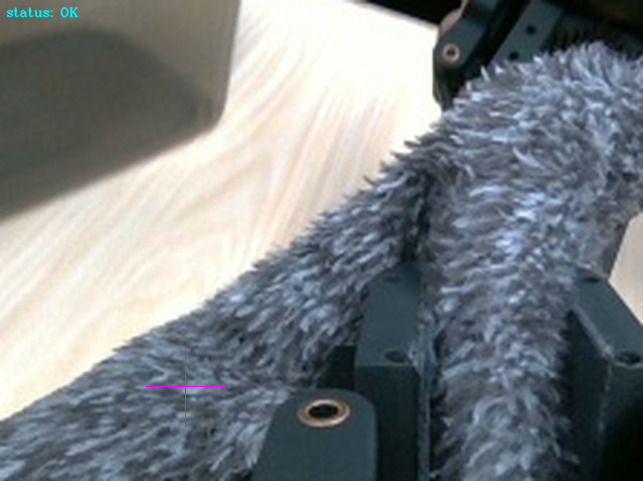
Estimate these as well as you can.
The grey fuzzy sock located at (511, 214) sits 9.8 cm from the camera.
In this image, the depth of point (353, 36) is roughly 46.3 cm.
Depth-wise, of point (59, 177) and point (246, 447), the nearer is point (246, 447).
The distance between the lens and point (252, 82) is 40.3 cm.
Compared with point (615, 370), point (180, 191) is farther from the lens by 25.6 cm.
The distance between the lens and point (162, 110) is 33.0 cm.
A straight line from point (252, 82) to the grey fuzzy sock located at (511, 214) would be 32.7 cm long.
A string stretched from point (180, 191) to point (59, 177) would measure 5.2 cm.
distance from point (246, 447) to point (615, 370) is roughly 5.4 cm
